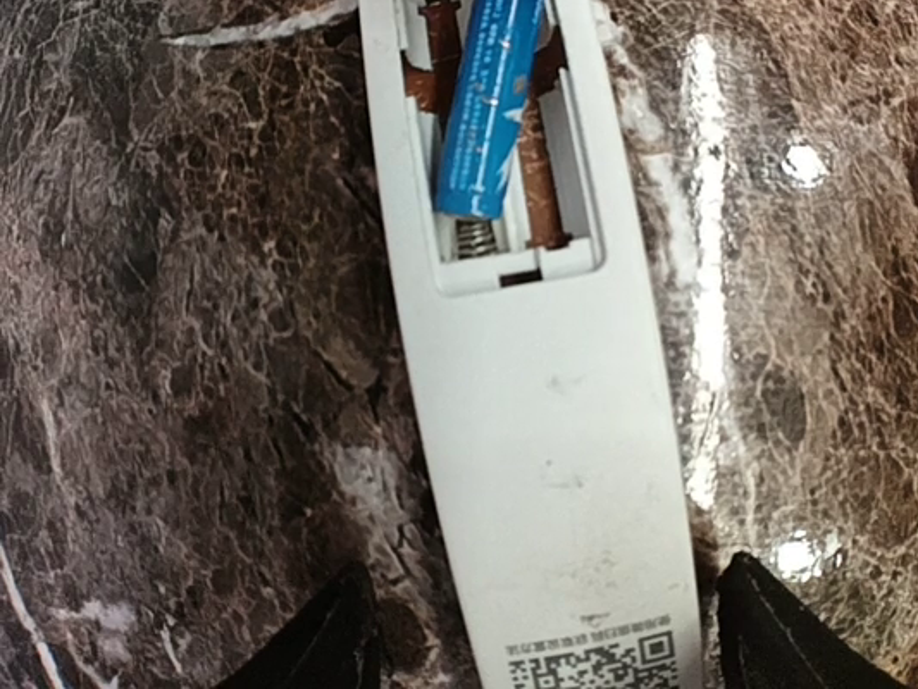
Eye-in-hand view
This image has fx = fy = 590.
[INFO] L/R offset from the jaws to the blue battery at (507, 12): left: 0.7 cm
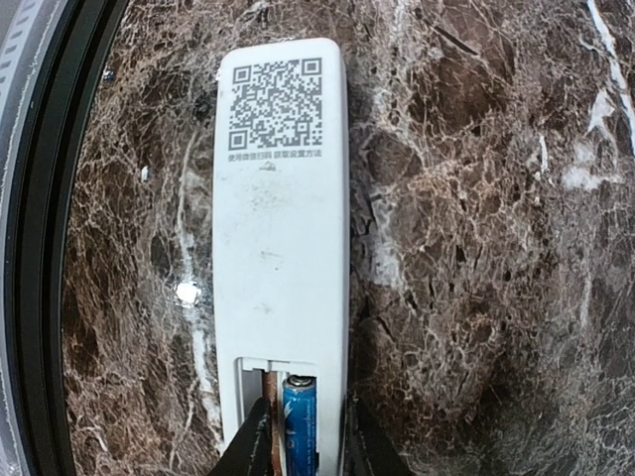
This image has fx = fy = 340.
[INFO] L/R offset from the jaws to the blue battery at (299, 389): left: 0.3 cm
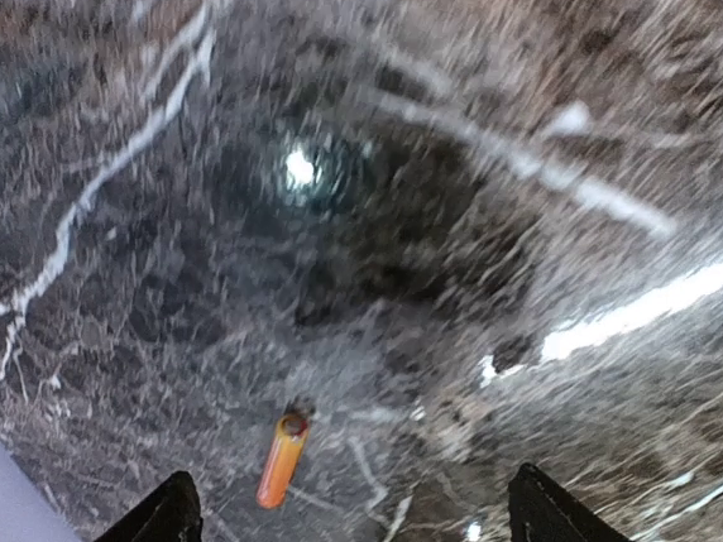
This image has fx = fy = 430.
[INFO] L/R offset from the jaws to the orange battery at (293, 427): left: 1.9 cm
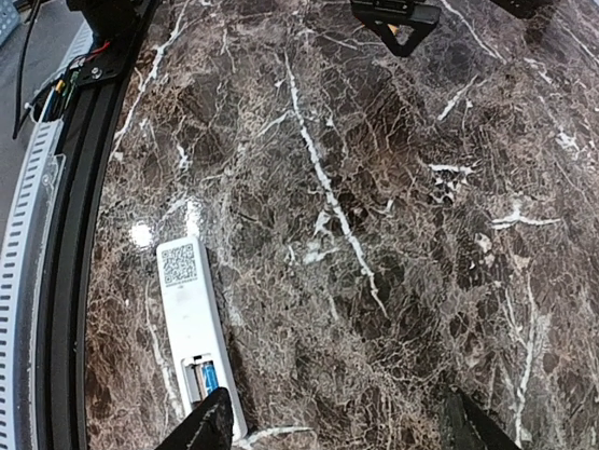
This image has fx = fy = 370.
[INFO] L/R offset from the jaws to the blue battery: left: 8.4 cm
